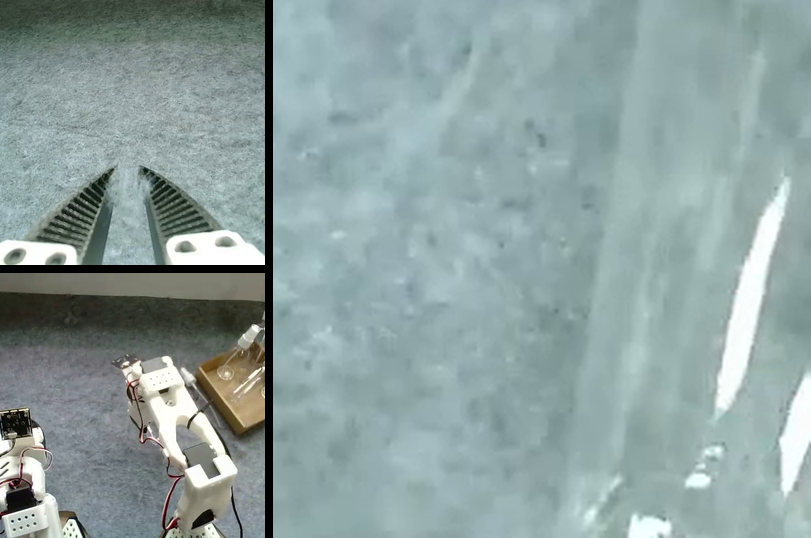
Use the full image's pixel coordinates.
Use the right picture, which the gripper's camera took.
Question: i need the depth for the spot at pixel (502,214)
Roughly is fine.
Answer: 0.14 m

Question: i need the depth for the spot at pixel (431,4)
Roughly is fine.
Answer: 0.13 m

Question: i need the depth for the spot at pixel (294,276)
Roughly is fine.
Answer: 0.15 m

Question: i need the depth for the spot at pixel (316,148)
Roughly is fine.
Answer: 0.14 m

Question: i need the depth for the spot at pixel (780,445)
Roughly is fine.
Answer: 0.15 m

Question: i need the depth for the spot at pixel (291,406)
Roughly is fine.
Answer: 0.16 m

